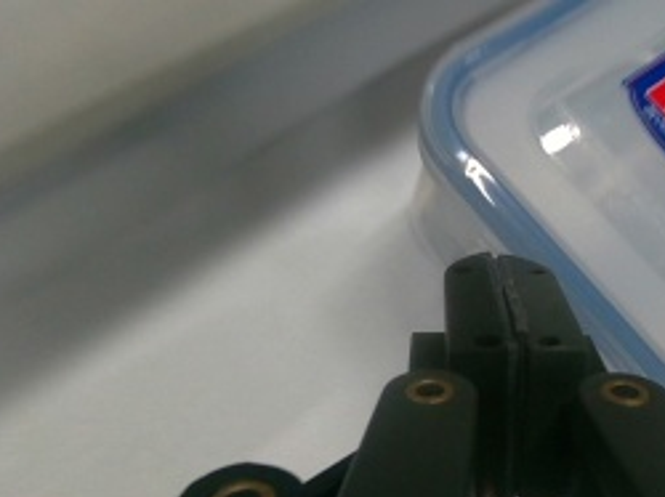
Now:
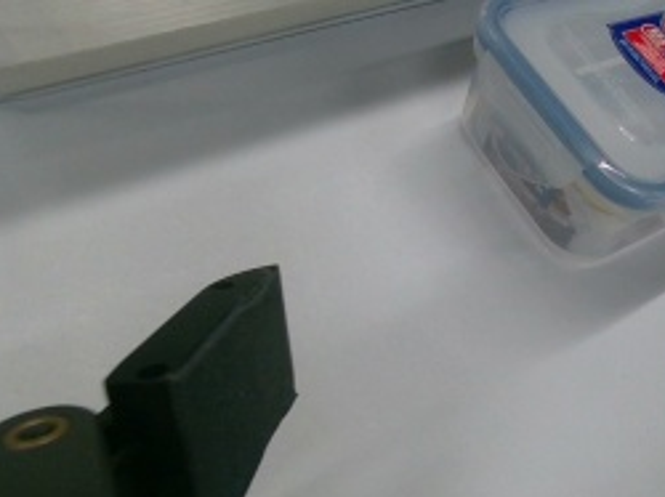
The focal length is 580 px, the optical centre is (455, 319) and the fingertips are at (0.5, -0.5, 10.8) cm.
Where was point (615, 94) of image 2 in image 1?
[662, 228]
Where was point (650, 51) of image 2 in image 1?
out of view
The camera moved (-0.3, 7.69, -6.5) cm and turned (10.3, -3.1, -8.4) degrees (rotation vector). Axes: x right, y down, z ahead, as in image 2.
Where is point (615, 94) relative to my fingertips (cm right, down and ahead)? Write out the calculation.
Match in image 1: (662, 228)
Lens distortion: small
With the camera's turn undone = (662, 228) rotated by (-10.3, 3.1, 8.4) degrees = (700, 366)
Shift in y = 366 - 94 = 272 px
Pixels from centre = 366 - 319 = 47 px
Depth = (focal length × move down - pixels from centre × move ahead) / shift = (580 × 7.69 - 47 × (-6.5)) / 272 = (4460.2 - (-305.5)) / 272 = 4765.7 / 272 = 17.5 cm
Right of the camera = (x - centre x) × depth / focal length = (615 - 455) × 17.5 / 580 = 4.8 cm
Down from the camera = (y - centre y) × depth / focal length = (94 - 319) × 17.5 / 580 = -6.8 cm
From the fingertips = (right, down, depth) - fingertips = (4.8, -6.8, 17.5) - (0.5, -0.5, 10.8) = (4.3, -6.3, 6.7) cm
Between the fingers? no
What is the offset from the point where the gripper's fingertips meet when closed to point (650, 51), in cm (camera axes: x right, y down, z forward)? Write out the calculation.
Match in image 1: out of view, so can't triangulate
Estimated depth ≈ 19.2 cm
Right of the camera = (x - centre x) × depth / focal length = (650 - 455) × 19.2 / 580 = 6.5 cm
Down from the camera = (y - centre y) × depth / focal length = (51 - 319) × 19.2 / 580 = -8.9 cm
From the fingertips = (right, down, depth) - fingertips = (6.5, -8.9, 19.2) - (0.5, -0.5, 10.8) = (6.0, -8.4, 8.4) cm
Between the fingers? no
